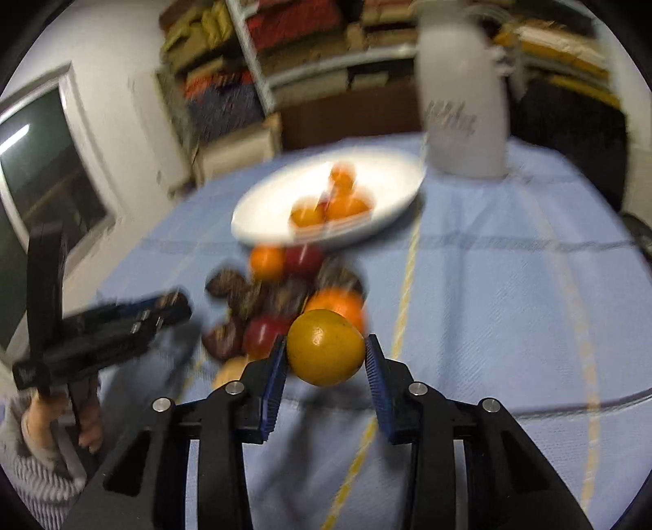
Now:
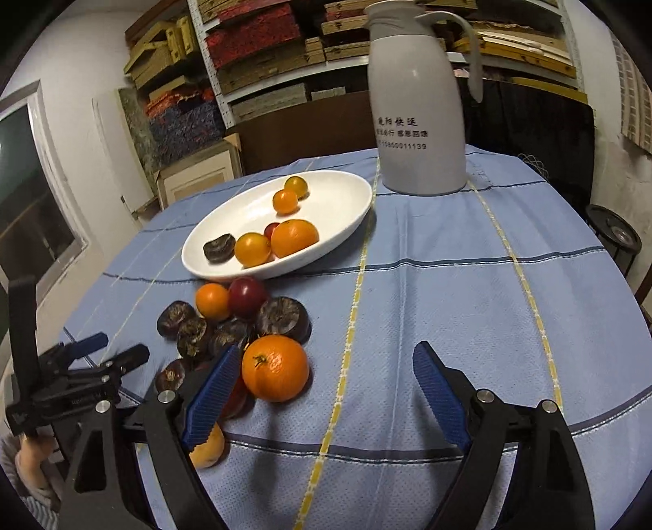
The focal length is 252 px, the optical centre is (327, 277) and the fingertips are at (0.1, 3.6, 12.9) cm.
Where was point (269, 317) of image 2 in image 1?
[327, 283]
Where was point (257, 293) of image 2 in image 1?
[313, 259]
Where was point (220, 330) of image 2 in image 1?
[276, 292]
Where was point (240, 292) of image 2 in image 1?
[296, 259]
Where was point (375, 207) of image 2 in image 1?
[424, 187]
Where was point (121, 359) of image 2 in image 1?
[158, 313]
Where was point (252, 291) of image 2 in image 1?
[308, 257]
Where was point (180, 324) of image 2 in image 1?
[231, 287]
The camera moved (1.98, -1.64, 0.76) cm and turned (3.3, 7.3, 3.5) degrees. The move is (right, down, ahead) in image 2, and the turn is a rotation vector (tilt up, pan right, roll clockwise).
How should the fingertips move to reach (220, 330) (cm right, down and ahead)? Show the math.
Match in image 1: (276, 292)
Lens distortion: too large to triangulate
Depth: about 18.8 cm
Right of the camera: about -8.7 cm
Down from the camera: about 4.3 cm
From the fingertips = (right, down, depth) - fingertips = (-8.7, 4.3, 18.8) - (0.1, 3.6, 12.9) = (-8.8, 0.7, 5.9) cm
Between the fingers? no
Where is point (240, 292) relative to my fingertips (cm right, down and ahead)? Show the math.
Match in image 1: (296, 259)
Lens distortion: too large to triangulate
Depth: about 19.9 cm
Right of the camera: about -7.2 cm
Down from the camera: about 1.2 cm
From the fingertips = (right, down, depth) - fingertips = (-7.2, 1.2, 19.9) - (0.1, 3.6, 12.9) = (-7.3, -2.4, 7.0) cm
Between the fingers? no
